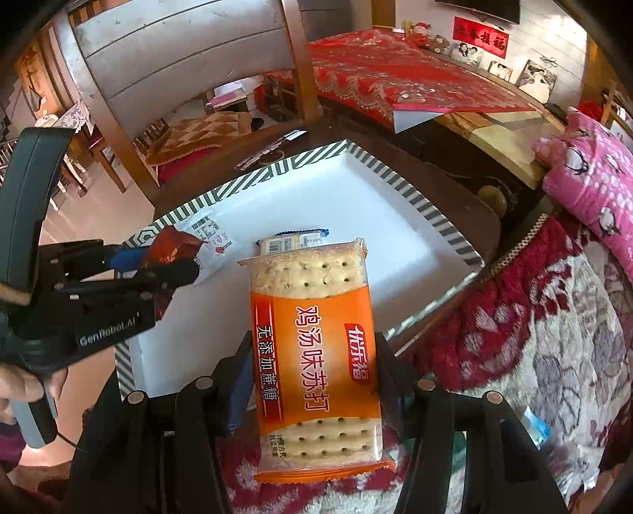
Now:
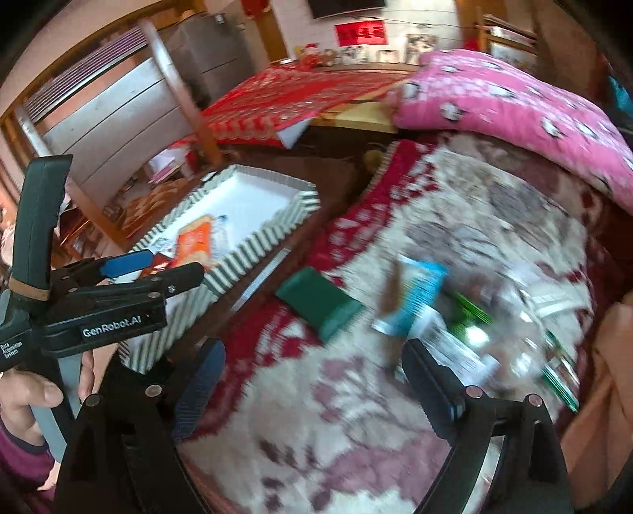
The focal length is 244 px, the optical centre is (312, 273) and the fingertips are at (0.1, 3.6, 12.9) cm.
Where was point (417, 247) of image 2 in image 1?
[539, 393]
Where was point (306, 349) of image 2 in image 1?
[397, 486]
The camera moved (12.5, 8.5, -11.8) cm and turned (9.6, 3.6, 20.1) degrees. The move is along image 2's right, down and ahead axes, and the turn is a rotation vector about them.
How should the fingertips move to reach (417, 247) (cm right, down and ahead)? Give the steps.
Match in image 1: (539, 393)
Lens distortion: too large to triangulate
Depth by eye ≈ 24.7 cm
Right of the camera ≈ 11.5 cm
Down from the camera ≈ -2.8 cm
From the fingertips = (right, down, depth) − fingertips = (11.5, -2.8, 24.7) − (0.1, 3.6, 12.9) = (11.4, -6.4, 11.8) cm
Is that point where the fingertips would close? no
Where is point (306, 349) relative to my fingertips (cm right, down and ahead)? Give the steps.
Match in image 1: (397, 486)
Lens distortion: too large to triangulate
Depth by eye ≈ 22.5 cm
Right of the camera ≈ -0.6 cm
Down from the camera ≈ 7.3 cm
From the fingertips = (right, down, depth) − fingertips = (-0.6, 7.3, 22.5) − (0.1, 3.6, 12.9) = (-0.7, 3.7, 9.6) cm
Is that point where the fingertips would close? no
